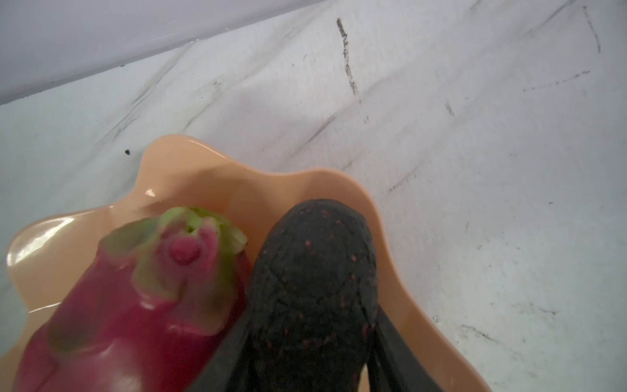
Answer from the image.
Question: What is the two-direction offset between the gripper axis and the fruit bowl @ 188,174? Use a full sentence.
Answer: It's 2.7 in left and 1.6 in up in the gripper's frame.

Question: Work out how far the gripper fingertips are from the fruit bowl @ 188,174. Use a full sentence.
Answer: The distance separating the fruit bowl from the fingertips is 3.8 in.

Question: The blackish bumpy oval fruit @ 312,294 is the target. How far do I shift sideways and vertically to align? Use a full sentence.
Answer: Getting the TCP in line with the blackish bumpy oval fruit @ 312,294 takes 0.0 in right and 1.3 in up.

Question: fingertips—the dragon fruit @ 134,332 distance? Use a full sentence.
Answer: From the end effector fingertips to the dragon fruit @ 134,332 it is 2.5 in.

